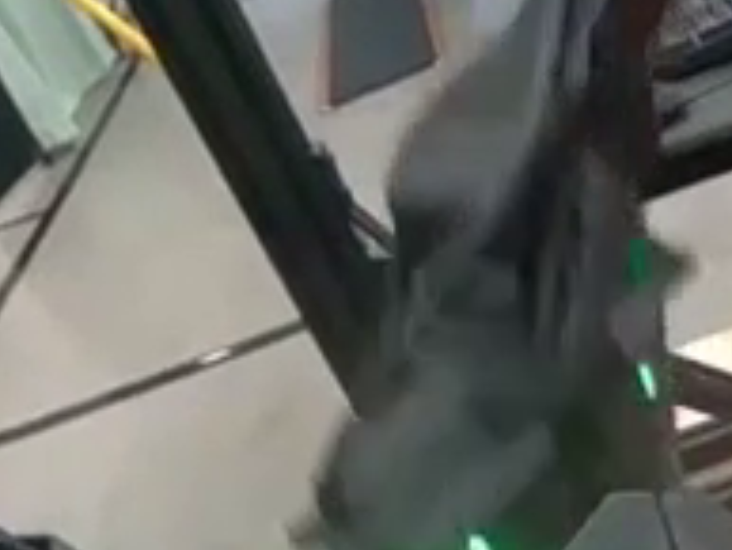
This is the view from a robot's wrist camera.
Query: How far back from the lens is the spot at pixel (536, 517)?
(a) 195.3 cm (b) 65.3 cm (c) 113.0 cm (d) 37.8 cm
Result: d
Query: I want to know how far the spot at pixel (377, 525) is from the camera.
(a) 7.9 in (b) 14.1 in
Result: b
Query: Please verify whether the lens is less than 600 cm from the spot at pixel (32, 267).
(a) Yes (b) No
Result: a
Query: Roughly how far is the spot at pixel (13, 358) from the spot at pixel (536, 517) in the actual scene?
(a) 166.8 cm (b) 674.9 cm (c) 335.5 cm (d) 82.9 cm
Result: c
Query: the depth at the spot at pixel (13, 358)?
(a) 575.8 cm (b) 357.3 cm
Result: b
